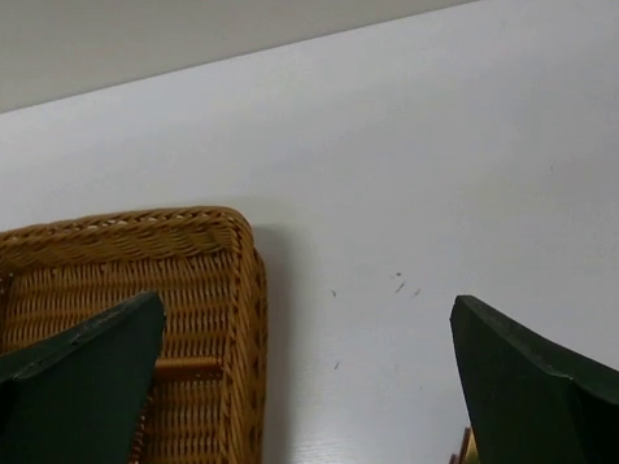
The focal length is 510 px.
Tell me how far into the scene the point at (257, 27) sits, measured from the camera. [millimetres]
545mm
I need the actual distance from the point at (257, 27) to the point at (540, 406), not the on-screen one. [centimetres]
53.0cm
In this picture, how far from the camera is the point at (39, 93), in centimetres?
62.1cm
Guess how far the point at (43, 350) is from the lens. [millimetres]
99mm
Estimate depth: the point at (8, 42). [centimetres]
54.9cm
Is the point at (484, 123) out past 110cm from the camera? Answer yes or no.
no
